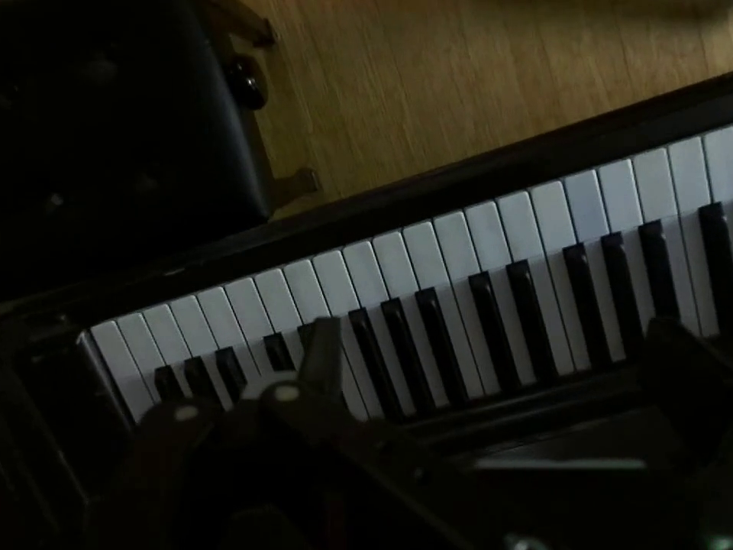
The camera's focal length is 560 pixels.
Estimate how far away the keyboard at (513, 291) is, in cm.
42.5
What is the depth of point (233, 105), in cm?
69.1
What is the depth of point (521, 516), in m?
0.07
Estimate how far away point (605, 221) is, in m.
0.39
